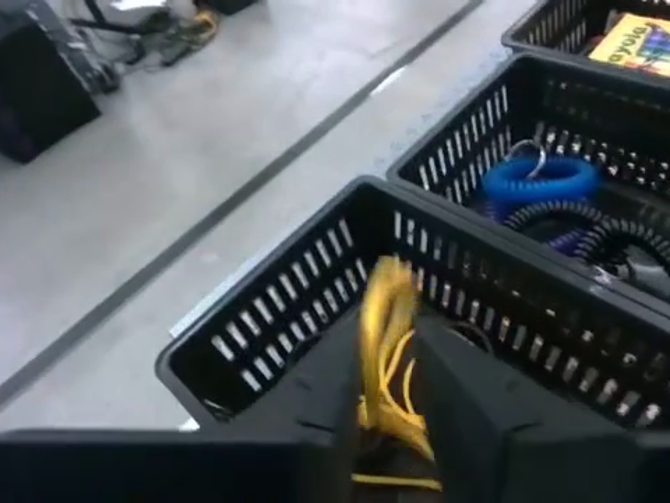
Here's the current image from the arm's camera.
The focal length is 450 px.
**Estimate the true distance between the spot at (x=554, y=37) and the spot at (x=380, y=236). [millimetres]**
It's about 173 mm.

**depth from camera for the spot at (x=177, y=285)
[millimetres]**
It's 1496 mm away.

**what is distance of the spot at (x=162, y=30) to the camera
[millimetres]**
It's 2734 mm away.

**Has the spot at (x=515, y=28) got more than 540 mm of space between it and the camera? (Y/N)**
N

